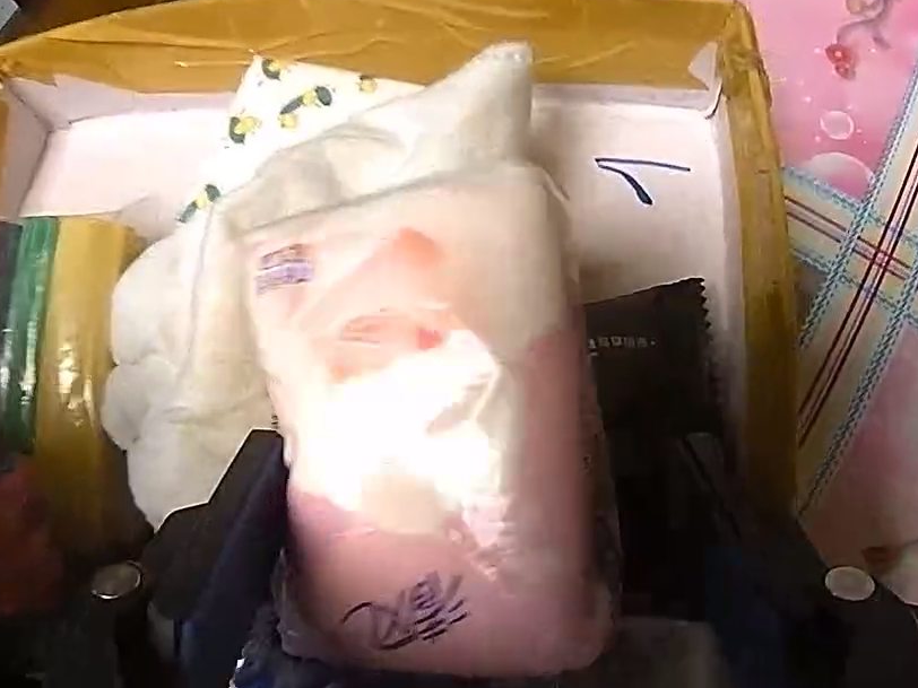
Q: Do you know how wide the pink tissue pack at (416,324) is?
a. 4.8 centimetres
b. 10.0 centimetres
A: a
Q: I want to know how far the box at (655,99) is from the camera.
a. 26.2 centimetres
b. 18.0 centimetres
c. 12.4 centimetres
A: b
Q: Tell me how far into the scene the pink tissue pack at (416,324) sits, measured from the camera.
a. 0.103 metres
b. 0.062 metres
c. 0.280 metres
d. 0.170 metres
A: a
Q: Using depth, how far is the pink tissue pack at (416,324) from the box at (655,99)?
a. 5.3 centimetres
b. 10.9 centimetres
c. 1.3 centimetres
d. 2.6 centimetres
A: b
